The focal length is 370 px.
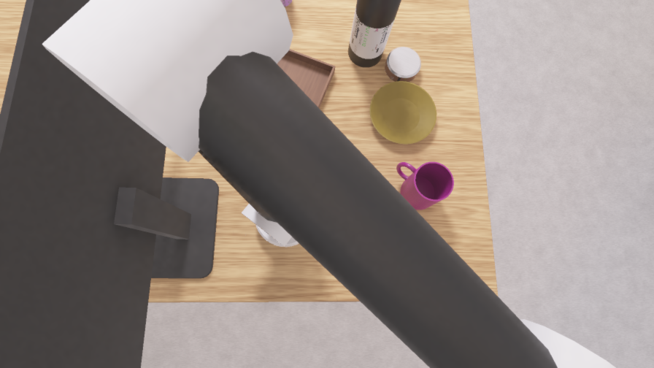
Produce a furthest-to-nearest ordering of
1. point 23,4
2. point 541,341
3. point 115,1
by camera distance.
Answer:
1. point 23,4
2. point 541,341
3. point 115,1

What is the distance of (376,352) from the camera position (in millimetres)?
1432

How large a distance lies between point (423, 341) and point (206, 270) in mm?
629

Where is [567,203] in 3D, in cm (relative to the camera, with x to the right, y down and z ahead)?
(104.7, 8.4, 160.9)

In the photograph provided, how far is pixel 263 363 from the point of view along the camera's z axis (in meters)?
1.402

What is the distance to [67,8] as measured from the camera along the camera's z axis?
1.408ft

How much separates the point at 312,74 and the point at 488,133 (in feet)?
3.512

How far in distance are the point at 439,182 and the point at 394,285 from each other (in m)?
0.622

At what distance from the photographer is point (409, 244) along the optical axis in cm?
24.2

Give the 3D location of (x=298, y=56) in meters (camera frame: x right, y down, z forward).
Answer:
(-0.071, -0.313, 0.908)

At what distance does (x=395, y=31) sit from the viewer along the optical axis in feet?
3.145

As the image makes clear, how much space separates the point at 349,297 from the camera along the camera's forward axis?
802 mm

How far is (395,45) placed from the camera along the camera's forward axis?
949 mm

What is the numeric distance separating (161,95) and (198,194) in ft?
2.173

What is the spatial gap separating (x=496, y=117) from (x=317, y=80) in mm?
1110

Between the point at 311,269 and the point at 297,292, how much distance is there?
0.188ft

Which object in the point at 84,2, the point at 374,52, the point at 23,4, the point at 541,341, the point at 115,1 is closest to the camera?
the point at 115,1

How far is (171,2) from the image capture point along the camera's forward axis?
19.6 cm

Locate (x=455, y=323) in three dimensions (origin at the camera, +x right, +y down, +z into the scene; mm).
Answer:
(87, 94, 249)

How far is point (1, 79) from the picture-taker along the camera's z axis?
874 mm

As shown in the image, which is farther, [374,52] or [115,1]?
[374,52]

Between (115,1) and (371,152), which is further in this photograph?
(371,152)

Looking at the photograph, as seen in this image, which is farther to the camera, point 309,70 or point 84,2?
point 309,70
